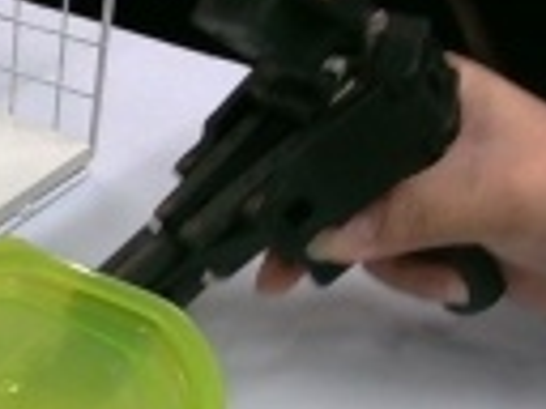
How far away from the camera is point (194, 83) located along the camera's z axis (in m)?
0.550

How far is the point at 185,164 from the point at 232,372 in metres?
0.078

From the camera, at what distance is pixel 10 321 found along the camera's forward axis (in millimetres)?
247

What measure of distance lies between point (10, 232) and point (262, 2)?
0.545ft

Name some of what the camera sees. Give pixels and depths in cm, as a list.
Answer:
- tub (6, 402): 22.7 cm

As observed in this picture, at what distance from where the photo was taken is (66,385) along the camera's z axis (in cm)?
23.5

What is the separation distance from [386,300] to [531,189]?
0.338 feet

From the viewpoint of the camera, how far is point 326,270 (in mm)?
308

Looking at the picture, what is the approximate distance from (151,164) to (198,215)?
0.550 ft

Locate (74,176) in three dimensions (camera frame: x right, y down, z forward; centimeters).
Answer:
(-9.2, -1.3, 42.8)

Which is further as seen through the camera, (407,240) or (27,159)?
(27,159)

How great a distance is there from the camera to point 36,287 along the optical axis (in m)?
0.255

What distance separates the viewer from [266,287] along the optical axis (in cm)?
31.2

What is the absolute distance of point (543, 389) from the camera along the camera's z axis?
370 mm

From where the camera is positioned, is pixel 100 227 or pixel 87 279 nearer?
pixel 87 279

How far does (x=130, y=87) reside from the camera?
0.530 meters

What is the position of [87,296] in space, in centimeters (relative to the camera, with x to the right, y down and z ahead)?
(-5.1, 2.6, 25.5)
